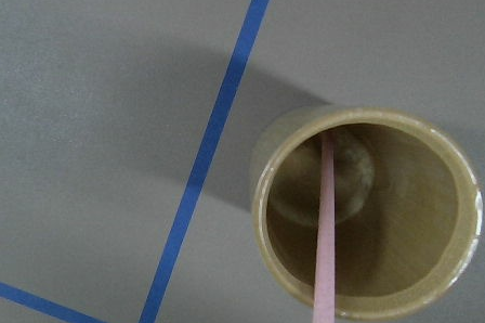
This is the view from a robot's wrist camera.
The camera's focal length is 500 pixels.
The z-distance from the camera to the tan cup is 9.4in.
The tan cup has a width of 3.2in.
